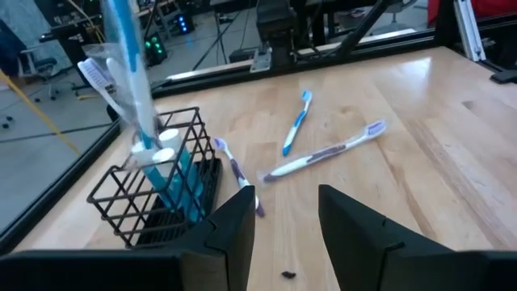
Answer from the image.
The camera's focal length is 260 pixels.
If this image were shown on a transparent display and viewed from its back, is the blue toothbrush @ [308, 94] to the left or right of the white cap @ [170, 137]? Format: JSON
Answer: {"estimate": "left"}
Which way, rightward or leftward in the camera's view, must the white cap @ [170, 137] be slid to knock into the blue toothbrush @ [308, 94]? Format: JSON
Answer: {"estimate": "rightward"}
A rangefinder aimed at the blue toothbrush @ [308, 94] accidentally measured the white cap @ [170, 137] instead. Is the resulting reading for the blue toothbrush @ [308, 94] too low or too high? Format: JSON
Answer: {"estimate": "too low"}
